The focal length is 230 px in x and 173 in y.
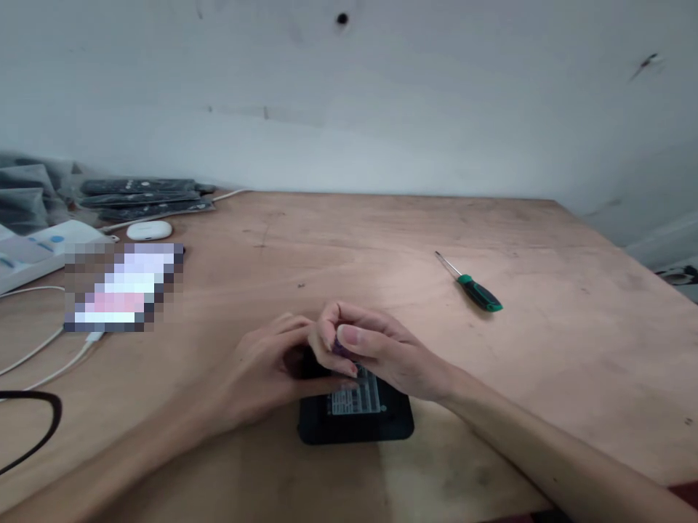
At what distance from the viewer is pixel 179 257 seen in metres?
0.361

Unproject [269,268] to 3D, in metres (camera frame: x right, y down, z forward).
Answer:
(-0.124, 0.014, 0.349)

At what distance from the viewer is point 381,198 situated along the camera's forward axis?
531 mm

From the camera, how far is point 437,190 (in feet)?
1.857

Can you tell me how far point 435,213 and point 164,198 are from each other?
529 mm

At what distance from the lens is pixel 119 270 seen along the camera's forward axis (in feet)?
0.993

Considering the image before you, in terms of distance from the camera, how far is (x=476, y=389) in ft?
0.634

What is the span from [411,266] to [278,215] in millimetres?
278

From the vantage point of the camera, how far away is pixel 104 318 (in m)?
0.293

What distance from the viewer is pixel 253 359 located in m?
0.198

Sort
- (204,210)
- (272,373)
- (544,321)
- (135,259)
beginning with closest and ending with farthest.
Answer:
(272,373) < (135,259) < (544,321) < (204,210)

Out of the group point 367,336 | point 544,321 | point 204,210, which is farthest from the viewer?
point 204,210

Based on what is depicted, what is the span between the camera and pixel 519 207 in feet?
1.917

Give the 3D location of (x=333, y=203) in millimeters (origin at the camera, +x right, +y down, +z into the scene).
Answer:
(-34, -164, 488)

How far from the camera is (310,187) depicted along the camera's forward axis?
487 millimetres

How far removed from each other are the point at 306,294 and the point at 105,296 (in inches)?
10.38

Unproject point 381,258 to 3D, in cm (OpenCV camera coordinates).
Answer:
(5.5, -0.6, 39.2)

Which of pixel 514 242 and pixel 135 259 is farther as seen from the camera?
pixel 514 242

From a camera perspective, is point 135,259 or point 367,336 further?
point 135,259

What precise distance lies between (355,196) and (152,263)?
1.349 ft

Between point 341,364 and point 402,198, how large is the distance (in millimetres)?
494

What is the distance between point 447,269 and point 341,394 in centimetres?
28.8

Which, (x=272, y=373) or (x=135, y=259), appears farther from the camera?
(x=135, y=259)
